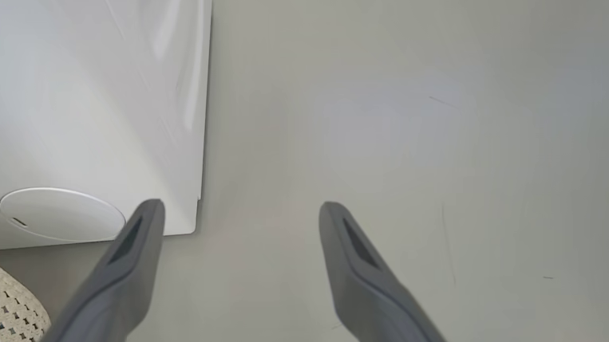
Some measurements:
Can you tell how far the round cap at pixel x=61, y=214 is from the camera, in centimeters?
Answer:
29.6 centimeters
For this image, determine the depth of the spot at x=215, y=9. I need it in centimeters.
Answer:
56.4 centimeters
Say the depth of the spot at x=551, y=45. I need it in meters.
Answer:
0.482 meters
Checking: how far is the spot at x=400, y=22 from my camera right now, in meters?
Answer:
0.520 meters
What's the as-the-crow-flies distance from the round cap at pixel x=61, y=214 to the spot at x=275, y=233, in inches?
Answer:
7.5 inches
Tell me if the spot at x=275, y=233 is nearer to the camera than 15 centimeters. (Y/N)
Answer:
N
